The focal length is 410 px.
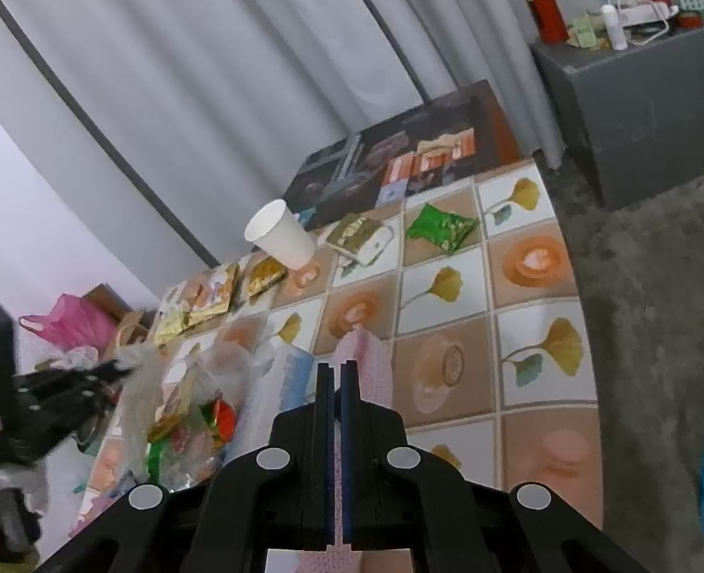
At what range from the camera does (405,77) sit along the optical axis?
0.939 meters

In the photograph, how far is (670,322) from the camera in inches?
25.07

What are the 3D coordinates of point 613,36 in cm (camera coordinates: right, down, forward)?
(56.9, -53.2, 63.4)

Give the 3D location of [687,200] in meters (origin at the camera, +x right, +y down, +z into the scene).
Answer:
(0.845, -0.210, 0.765)

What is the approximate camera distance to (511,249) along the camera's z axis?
379 mm

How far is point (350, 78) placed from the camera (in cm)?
96.7

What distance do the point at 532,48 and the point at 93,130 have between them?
142.9cm

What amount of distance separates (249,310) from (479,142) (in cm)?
46.2

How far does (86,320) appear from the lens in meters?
1.226

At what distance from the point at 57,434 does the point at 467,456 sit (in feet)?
0.986

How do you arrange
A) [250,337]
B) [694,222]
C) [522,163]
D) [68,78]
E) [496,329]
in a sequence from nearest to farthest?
[496,329] → [522,163] → [250,337] → [694,222] → [68,78]

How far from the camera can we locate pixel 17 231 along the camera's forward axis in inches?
44.96

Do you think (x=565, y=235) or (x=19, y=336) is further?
(x=19, y=336)

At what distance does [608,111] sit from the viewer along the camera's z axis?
0.718 metres

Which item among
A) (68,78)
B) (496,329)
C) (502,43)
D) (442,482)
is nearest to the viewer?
(442,482)

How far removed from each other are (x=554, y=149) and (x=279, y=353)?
1.105m

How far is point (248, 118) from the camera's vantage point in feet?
3.759

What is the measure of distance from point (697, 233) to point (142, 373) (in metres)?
1.077

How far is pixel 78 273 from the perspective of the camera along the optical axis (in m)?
1.267

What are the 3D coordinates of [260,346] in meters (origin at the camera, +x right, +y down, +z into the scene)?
(-0.114, 0.075, 0.504)

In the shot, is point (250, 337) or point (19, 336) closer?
point (250, 337)

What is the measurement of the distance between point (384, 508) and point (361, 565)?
0.233m

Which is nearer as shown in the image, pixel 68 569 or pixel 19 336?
pixel 68 569
